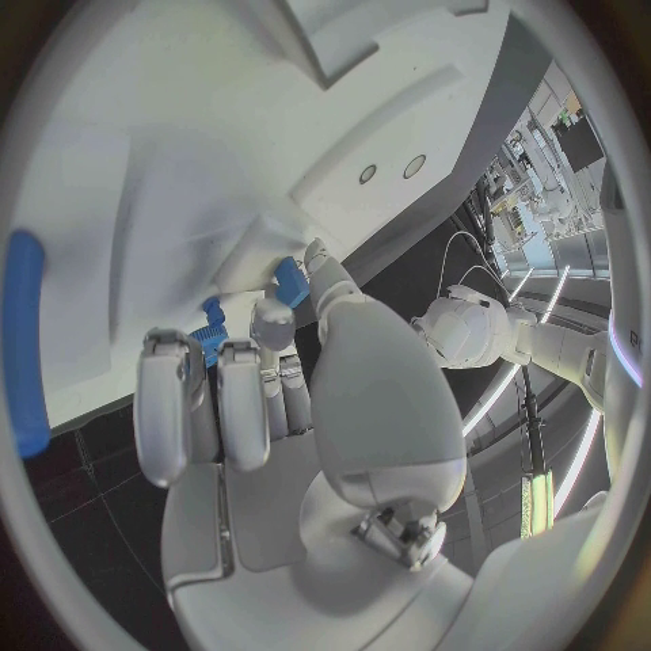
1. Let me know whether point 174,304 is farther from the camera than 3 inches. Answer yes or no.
yes
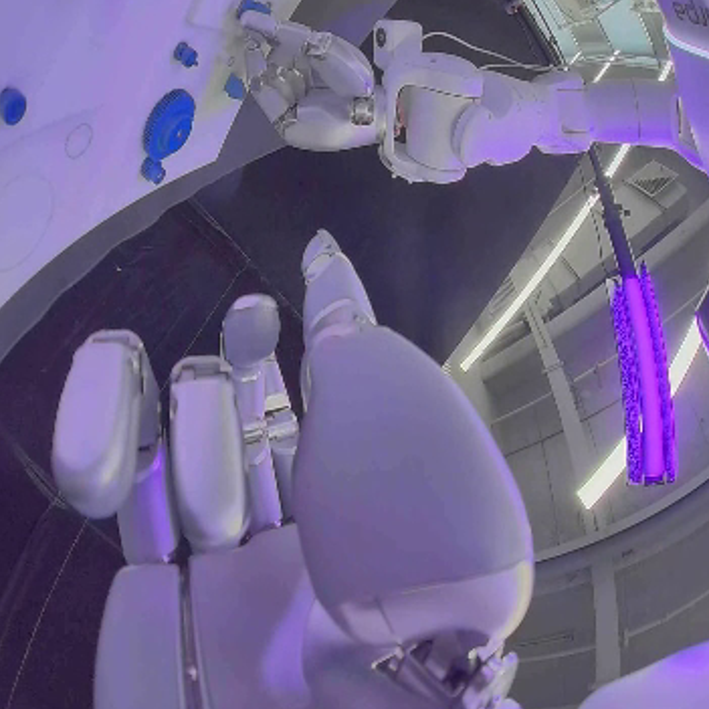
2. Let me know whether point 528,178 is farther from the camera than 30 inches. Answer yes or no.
yes
